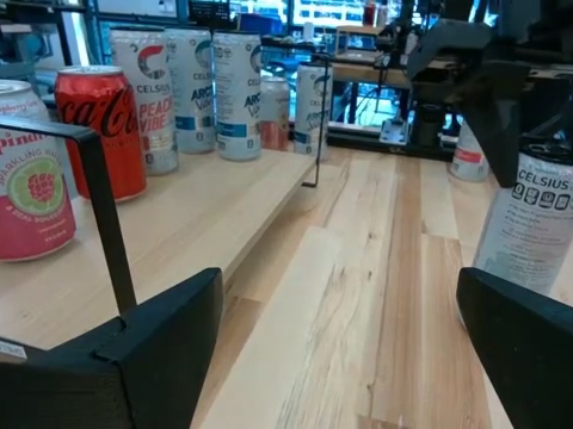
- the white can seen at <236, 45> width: 50 mm
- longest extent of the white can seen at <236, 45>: 152 mm
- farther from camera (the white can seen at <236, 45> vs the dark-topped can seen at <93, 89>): The white can
